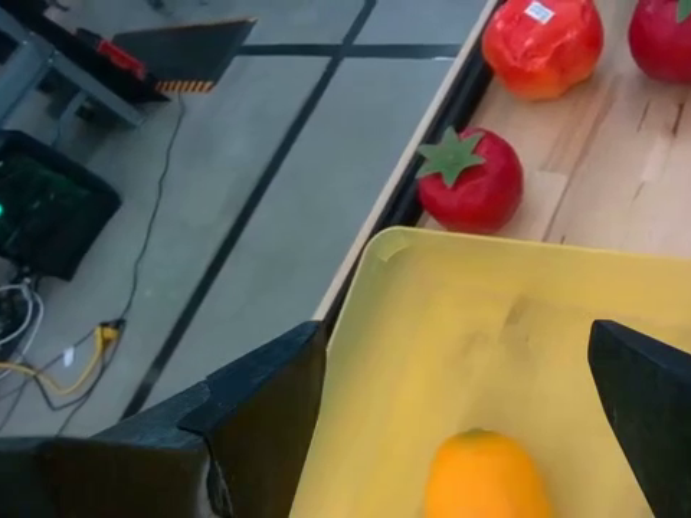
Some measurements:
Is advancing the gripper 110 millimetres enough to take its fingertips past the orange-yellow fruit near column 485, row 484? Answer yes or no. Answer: yes
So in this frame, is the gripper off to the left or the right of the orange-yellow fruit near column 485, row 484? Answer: left
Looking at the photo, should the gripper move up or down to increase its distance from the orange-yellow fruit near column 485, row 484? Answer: up
